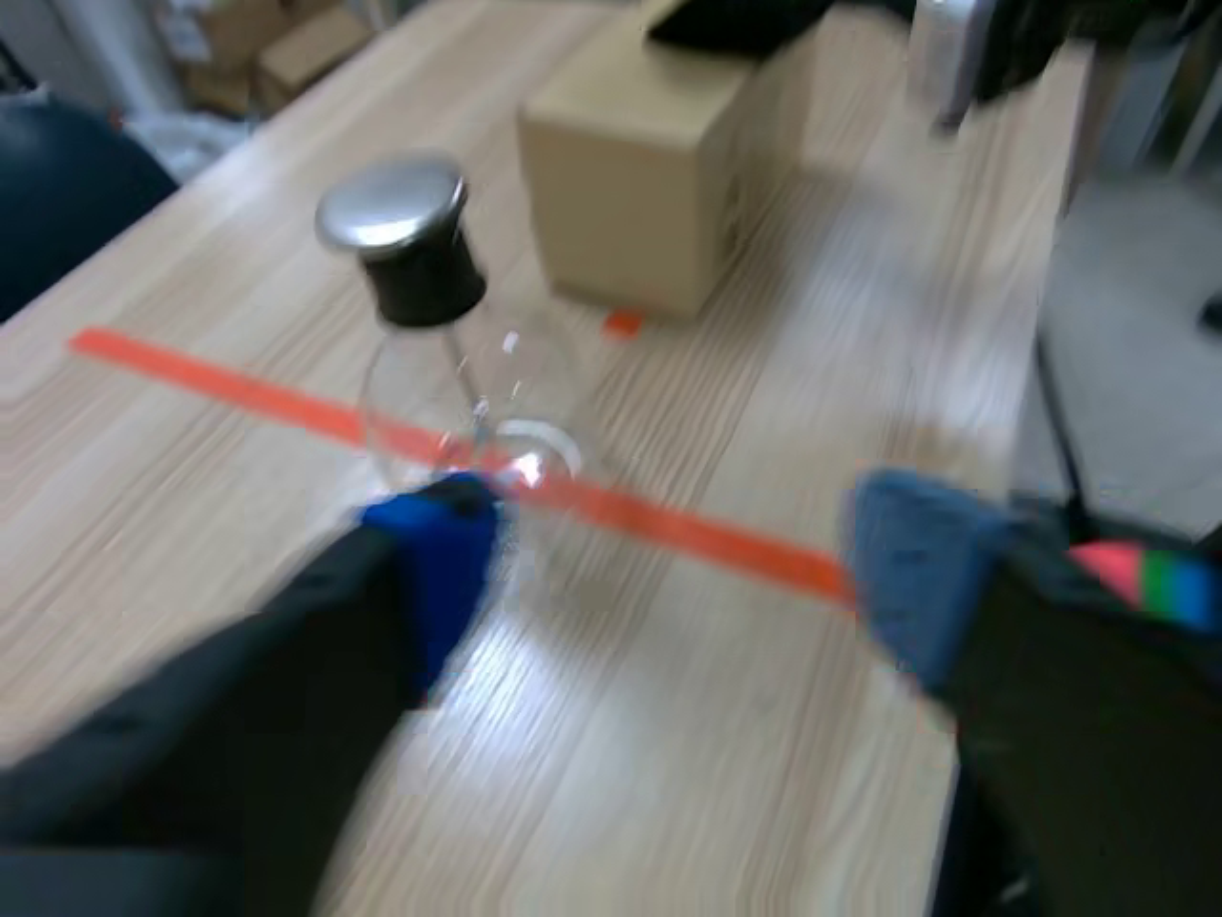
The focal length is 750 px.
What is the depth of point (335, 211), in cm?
23.4
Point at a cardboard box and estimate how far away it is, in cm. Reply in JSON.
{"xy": [659, 151], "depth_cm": 34.2}
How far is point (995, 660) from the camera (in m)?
0.096
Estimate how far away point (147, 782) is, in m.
0.063
